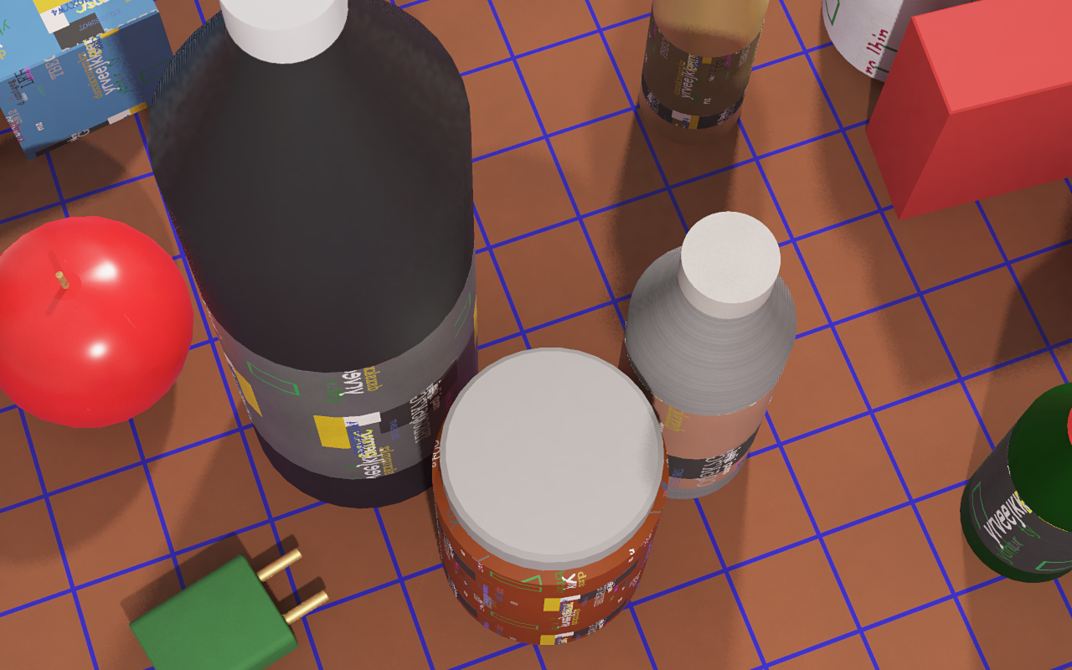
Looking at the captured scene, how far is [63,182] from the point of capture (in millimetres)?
766

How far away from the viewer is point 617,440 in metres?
0.604

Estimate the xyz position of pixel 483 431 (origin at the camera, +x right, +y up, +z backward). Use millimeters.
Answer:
(-17, -31, -604)

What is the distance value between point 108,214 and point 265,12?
33.9 cm

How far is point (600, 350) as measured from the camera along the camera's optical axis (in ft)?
2.444

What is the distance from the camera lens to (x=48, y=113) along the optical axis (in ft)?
2.444

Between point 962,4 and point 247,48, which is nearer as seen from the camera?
point 247,48

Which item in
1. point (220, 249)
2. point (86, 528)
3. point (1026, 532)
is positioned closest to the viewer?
point (220, 249)

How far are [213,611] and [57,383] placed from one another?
0.099 meters

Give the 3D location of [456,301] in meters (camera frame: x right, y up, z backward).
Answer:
(-0.025, 0.010, -0.583)

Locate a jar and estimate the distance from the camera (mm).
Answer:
[548,494], 597 mm

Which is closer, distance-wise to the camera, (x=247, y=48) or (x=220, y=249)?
(x=247, y=48)

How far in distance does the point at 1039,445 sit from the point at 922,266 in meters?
0.141

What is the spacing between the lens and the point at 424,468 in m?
0.698

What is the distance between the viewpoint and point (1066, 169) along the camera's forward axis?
0.765 meters

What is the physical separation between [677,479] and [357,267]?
0.231 m

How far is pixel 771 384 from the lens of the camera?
626 mm

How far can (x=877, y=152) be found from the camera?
77.1cm
